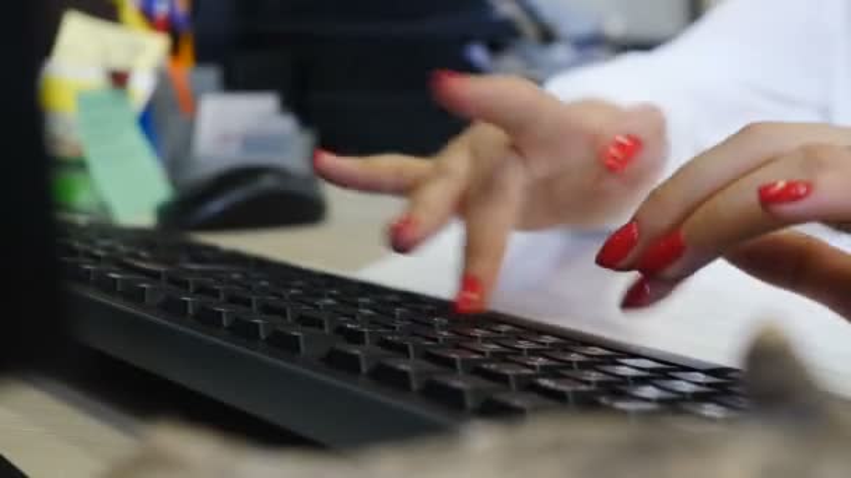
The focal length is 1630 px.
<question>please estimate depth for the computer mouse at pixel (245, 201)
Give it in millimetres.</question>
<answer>~945 millimetres</answer>
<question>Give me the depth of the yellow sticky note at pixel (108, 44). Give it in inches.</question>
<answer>~42.1 inches</answer>
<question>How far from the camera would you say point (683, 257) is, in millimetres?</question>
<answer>~639 millimetres</answer>
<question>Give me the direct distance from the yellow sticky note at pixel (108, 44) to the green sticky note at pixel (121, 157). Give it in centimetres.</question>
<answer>~9.2 centimetres</answer>
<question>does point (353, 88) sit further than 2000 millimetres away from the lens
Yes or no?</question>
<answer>no</answer>
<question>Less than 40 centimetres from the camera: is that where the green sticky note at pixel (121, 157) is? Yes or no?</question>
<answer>no</answer>
